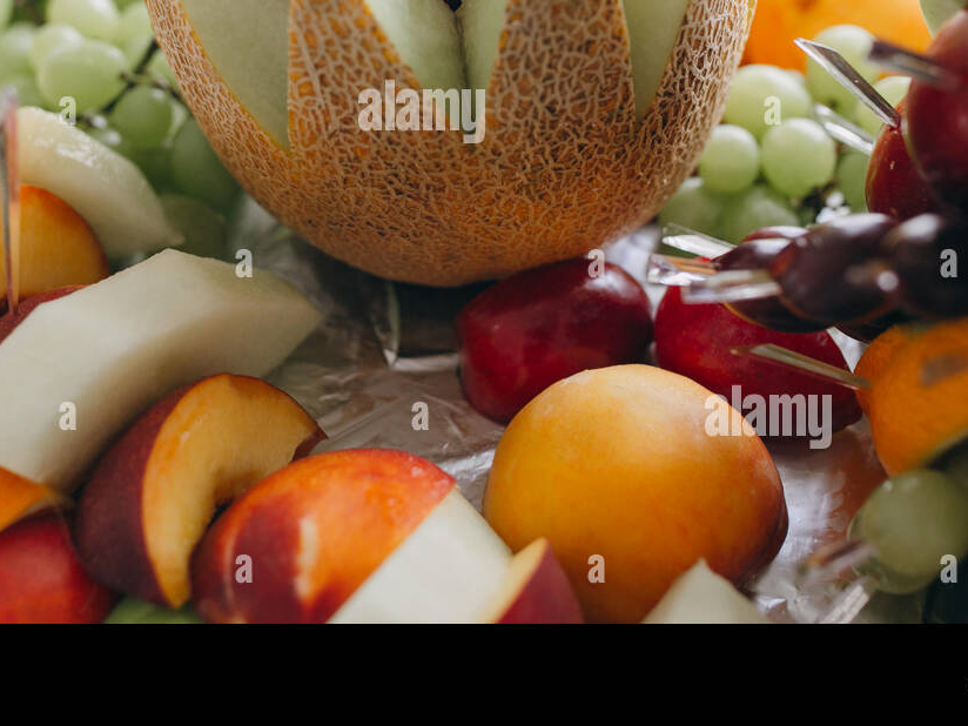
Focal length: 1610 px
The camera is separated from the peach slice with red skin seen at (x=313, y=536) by 312 millimetres.
